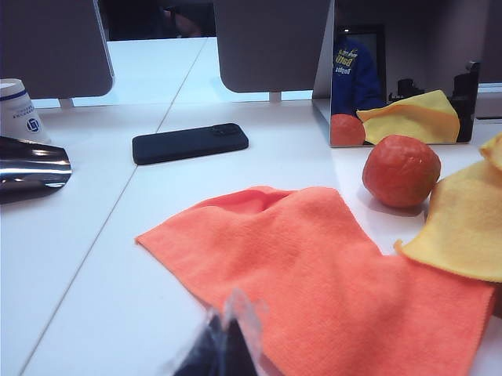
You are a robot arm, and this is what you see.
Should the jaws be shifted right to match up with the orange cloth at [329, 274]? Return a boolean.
true
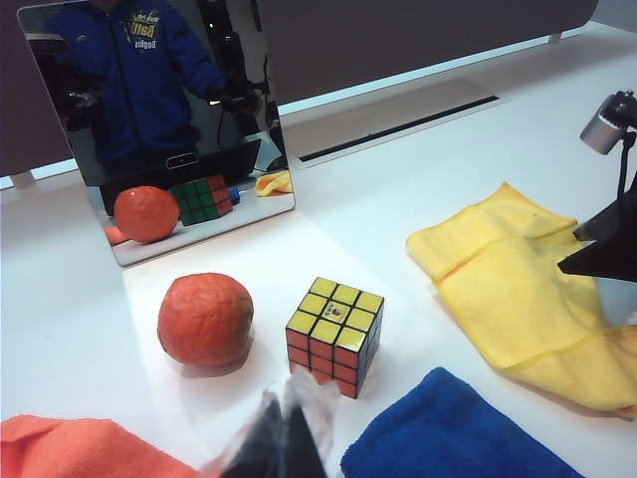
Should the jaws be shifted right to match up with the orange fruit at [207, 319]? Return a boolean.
false
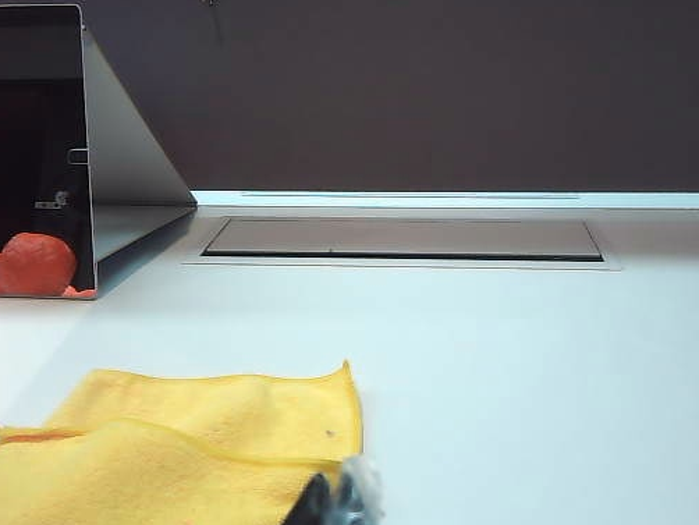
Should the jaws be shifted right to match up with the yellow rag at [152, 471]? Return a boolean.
false
